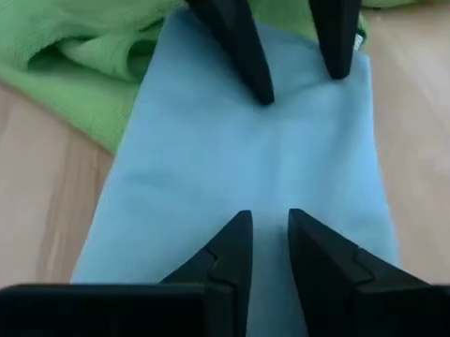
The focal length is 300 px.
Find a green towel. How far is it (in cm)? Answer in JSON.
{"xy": [66, 48], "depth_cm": 13.4}
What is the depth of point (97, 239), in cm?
10.4
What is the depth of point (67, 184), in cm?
12.1
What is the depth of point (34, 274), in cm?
10.2
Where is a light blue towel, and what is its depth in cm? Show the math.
Pixel: (222, 155)
Edges: (123, 138), (390, 220)
Span in the image = √((390 − 123)² + (220 − 138)²) = 279 px
Physical span ≈ 11.3 cm
Distance from the camera = focal length × physical span ÷ span in the image = 300 × 11.3 ÷ 279 = 12.2 cm
